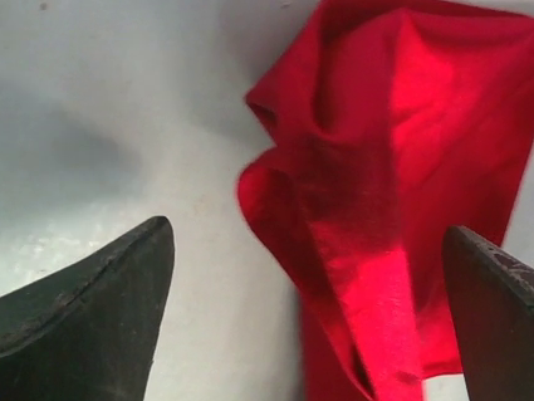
1. What is the Euclidean distance from the gripper fingertips to the red cloth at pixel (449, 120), in cm?
Approx. 12.3 cm
